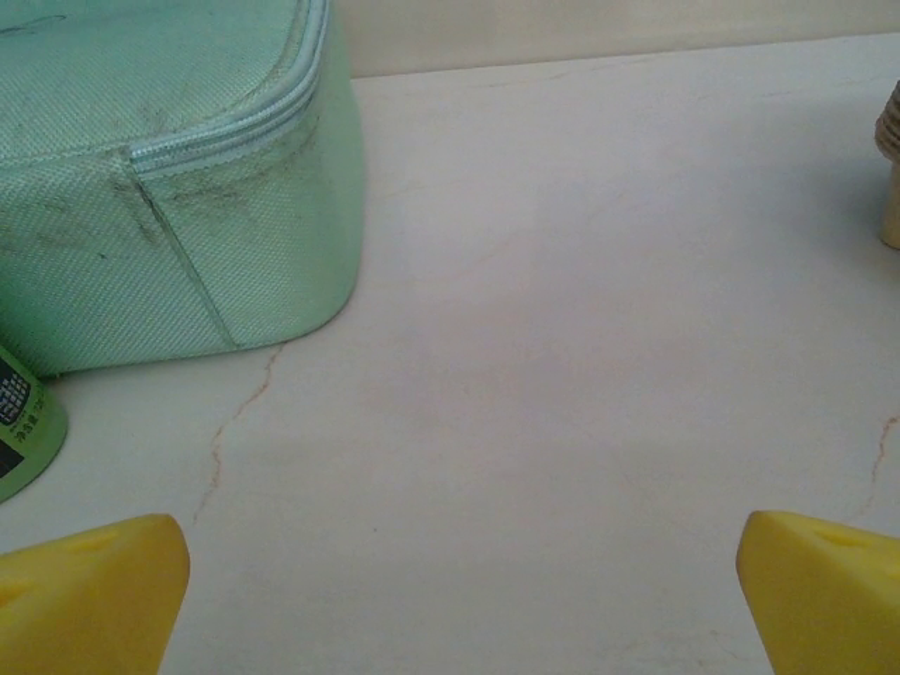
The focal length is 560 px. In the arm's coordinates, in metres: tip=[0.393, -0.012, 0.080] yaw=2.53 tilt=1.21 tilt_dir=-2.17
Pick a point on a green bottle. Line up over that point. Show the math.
Green bottle: pixel (33, 418)
Where the gripper would land: (472, 650)
Gap right in the image ~ -0.141 m
Gap up in the image ~ 0.065 m
Image right, in the arm's axes = (cos(yaw), sin(yaw)) = (cos(2.53), sin(2.53)) = (-0.819, 0.574)
Image up, in the arm's axes = (-sin(yaw), cos(yaw)) = (-0.574, -0.819)
Move = gap right * image right + gap up * image up = -0.141 * (-0.819, 0.574) + 0.065 * (-0.574, -0.819) = (0.078, -0.134) m
Goal = tip + move = (0.393, -0.012) + (0.078, -0.134) = (0.471, -0.146) m
Distance to move = sqrt(0.078**2 + (-0.134)**2) = 0.155 m
Already lined up (within 0.02 m)? 0.155 >= 0.02, so no
